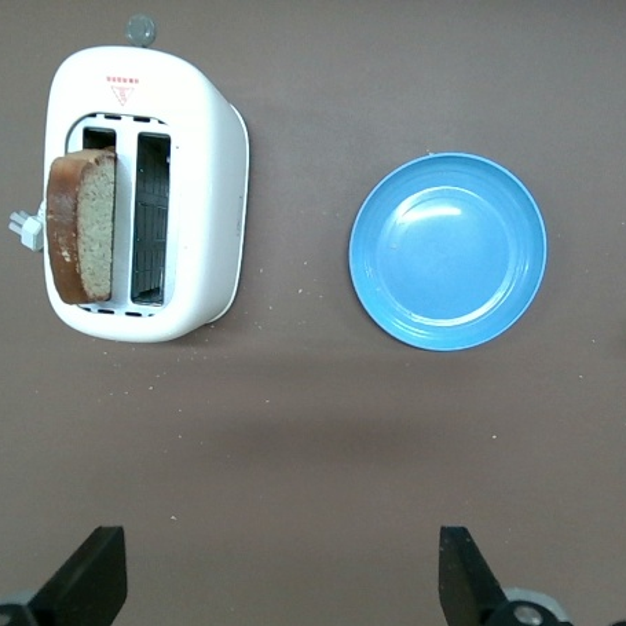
The width of the blue plate is 19.8 cm.
In this photo, of the blue plate and the toaster, the more distant one is the blue plate.
The distance from the camera to the bread @ (80, 202) comes out to 34.2 cm.
